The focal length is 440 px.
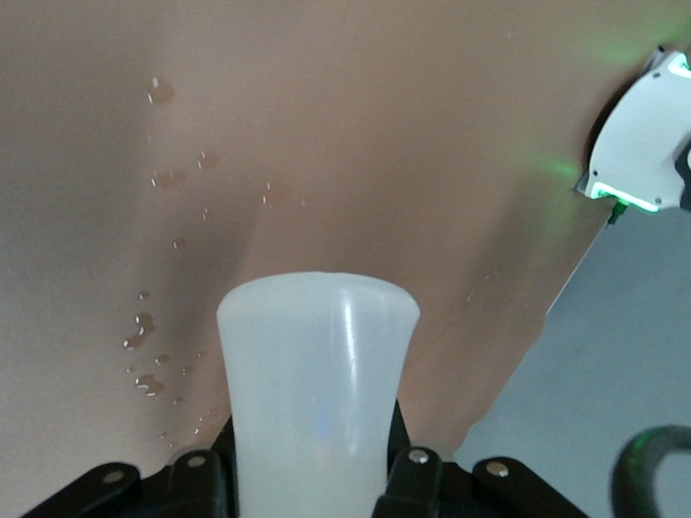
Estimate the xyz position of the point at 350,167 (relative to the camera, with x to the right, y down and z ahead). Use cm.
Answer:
(0.4, -7.0, 33.5)

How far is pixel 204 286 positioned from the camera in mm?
321

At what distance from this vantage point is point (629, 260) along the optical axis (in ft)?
3.88

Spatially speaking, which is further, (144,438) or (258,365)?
(144,438)

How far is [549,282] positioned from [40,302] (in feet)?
2.28

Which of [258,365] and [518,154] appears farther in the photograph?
[518,154]

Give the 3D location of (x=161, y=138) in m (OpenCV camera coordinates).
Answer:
(-0.104, -0.068, 0.245)

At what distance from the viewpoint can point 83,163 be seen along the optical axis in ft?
0.75

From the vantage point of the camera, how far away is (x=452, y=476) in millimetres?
113

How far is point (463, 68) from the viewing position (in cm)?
34.5

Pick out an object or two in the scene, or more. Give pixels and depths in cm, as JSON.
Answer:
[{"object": "sauce bottle", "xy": [317, 379], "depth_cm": 12.7}]

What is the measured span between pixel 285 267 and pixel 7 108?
8.04 inches

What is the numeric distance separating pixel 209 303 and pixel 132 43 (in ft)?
0.60

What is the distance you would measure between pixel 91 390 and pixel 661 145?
0.60 meters

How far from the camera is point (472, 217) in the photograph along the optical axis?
474 millimetres

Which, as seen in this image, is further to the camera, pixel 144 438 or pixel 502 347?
pixel 502 347

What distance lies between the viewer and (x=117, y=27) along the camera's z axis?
205mm

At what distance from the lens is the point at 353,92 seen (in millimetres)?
299
